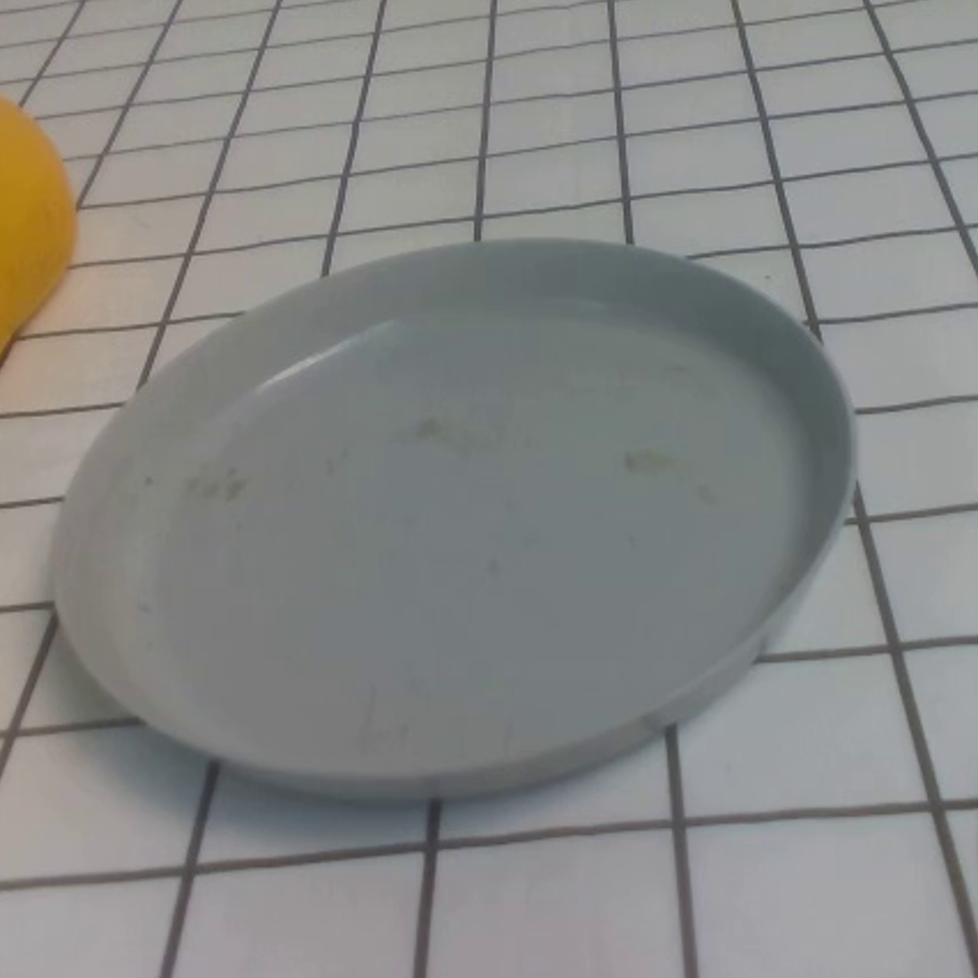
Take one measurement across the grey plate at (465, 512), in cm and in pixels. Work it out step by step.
True span: about 19.8 cm
Edge pixels: (60, 621), (854, 422)
Span in pixels = sqrt((854 - 60)^2 + (621 - 422)^2) = 819 px
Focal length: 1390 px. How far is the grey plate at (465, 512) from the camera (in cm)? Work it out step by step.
Depth = focal length * true span / span in pixels = 1390 * 19.8 / 819 = 33.6 cm
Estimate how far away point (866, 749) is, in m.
0.30
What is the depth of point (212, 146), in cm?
56.7
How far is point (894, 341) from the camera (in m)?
0.41
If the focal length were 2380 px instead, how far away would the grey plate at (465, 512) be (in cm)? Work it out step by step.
Depth = focal length * true span / span in pixels = 2380 * 19.8 / 819 = 57.5 cm
